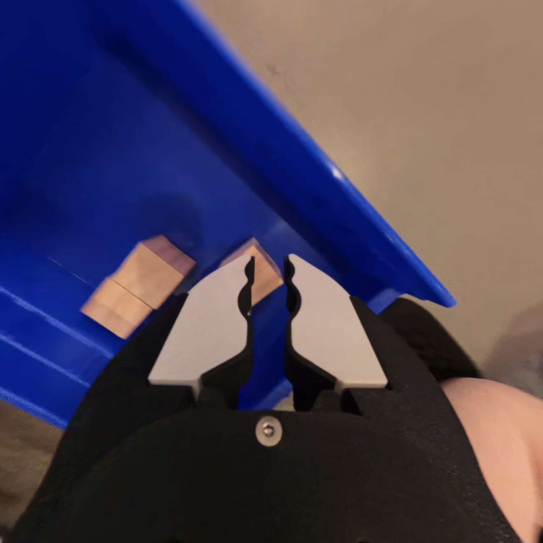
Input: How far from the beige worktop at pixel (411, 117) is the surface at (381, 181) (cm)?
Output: It's about 5 cm.
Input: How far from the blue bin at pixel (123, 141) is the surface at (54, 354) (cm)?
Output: It's about 16 cm.
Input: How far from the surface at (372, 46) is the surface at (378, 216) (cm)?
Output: It's about 16 cm.
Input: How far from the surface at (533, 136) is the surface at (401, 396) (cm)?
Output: It's about 27 cm.
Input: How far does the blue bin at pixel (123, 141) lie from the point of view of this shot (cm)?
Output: 18 cm from the camera.
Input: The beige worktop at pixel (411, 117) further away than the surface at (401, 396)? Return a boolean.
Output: true
